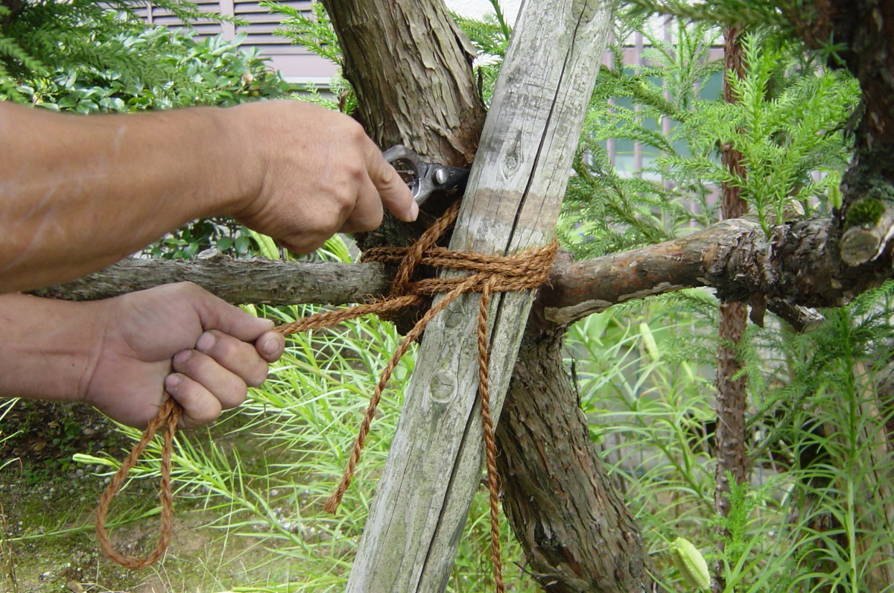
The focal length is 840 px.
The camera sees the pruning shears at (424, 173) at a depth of 65.8 centimeters.
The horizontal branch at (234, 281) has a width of 3.2 centimeters.
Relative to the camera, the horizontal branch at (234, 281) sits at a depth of 62.2 centimeters.
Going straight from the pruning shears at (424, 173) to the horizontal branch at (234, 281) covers 16.7 centimeters.
